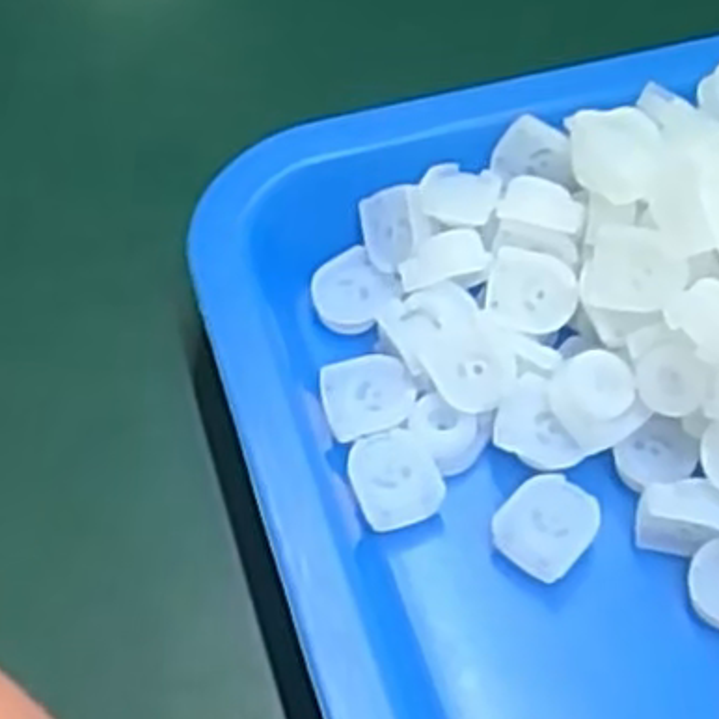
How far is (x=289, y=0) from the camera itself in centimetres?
56.3

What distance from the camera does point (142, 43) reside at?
58.6cm

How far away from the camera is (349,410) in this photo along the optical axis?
9.91 inches

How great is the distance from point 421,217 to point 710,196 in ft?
0.195

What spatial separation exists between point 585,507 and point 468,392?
33mm

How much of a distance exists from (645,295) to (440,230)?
45 millimetres

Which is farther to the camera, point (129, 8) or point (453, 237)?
point (129, 8)

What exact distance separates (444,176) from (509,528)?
8.1 centimetres

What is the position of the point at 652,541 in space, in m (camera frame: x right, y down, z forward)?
(0.056, 0.035, 0.238)

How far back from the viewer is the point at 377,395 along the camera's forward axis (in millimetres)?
252

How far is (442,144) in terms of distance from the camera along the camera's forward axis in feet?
0.901

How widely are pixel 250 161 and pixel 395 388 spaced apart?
0.060m

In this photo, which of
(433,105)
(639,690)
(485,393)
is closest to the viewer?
(639,690)

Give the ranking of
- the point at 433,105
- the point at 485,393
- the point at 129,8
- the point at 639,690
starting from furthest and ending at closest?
the point at 129,8 → the point at 433,105 → the point at 485,393 → the point at 639,690

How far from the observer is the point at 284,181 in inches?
10.55

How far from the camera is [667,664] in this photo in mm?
226

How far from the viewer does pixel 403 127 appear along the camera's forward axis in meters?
0.276

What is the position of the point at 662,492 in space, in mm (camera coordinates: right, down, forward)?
(56, 25, 230)

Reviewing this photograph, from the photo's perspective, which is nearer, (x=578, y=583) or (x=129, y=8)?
(x=578, y=583)

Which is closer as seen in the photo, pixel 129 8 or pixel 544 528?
pixel 544 528

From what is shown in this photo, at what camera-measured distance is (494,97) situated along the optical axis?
27.9 cm

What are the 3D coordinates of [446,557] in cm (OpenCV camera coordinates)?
(1.7, 3.8, 23.9)

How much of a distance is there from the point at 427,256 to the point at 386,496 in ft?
0.169
